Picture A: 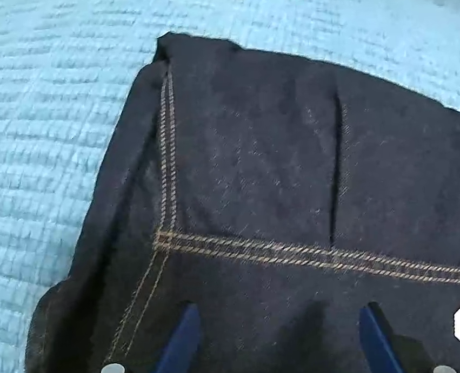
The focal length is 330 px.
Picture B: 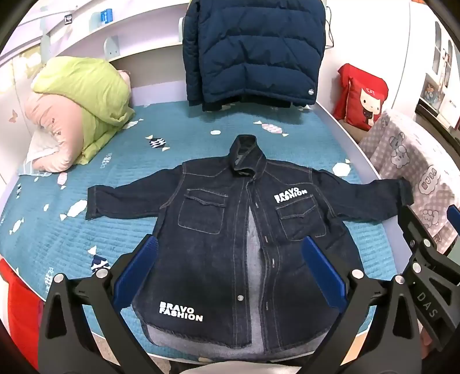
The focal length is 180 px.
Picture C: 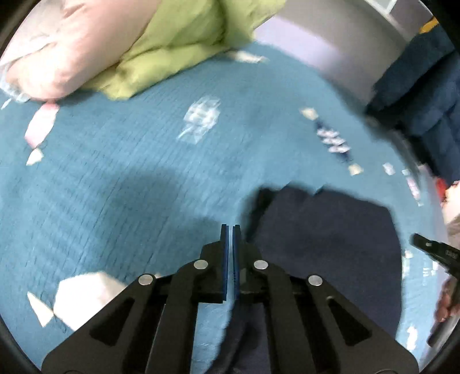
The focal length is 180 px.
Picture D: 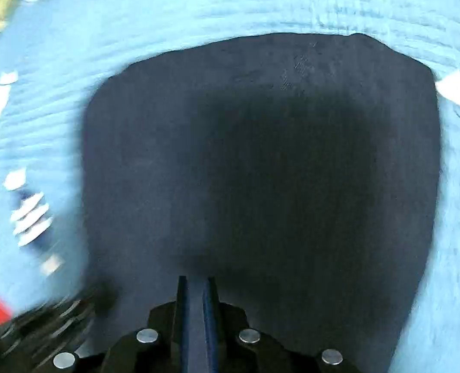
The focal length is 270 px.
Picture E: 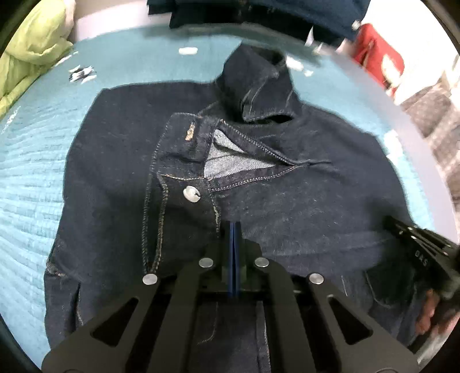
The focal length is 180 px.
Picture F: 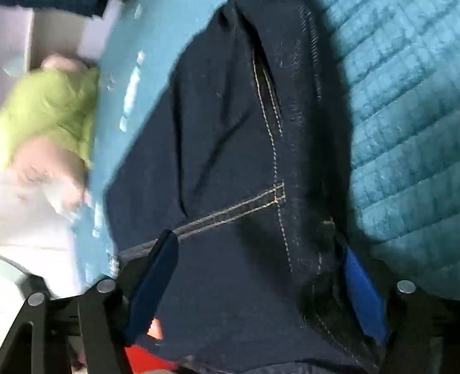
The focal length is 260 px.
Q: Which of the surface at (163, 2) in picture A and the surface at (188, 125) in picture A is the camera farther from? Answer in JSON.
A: {"result": "surface at (163, 2) in picture A"}
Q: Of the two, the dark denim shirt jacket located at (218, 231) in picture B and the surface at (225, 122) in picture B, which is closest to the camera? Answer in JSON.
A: {"result": "dark denim shirt jacket located at (218, 231) in picture B"}
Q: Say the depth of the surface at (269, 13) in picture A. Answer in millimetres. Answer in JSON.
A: {"result_mm": 286}
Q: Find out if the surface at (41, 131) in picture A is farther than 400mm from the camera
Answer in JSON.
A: {"result": false}
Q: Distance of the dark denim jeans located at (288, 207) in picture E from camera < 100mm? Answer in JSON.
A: {"result": false}
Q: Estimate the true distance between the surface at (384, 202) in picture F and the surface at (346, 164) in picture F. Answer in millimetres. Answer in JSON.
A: {"result_mm": 27}
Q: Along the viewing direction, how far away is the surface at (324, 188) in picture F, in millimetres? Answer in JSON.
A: {"result_mm": 114}
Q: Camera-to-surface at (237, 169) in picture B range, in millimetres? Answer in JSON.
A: {"result_mm": 533}
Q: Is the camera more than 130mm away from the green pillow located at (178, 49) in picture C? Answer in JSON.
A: {"result": true}
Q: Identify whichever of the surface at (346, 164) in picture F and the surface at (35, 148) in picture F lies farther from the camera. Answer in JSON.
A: {"result": "surface at (35, 148) in picture F"}
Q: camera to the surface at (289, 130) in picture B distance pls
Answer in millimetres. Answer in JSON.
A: {"result_mm": 728}
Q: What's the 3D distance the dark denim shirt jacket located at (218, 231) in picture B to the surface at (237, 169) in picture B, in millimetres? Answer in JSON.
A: {"result_mm": 200}
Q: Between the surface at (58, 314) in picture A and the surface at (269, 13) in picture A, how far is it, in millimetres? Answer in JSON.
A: {"result_mm": 293}
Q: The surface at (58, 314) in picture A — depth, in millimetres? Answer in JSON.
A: {"result_mm": 135}
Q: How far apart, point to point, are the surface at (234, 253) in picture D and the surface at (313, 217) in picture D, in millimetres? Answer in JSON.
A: {"result_mm": 44}
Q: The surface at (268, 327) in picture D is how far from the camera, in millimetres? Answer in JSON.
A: {"result_mm": 124}
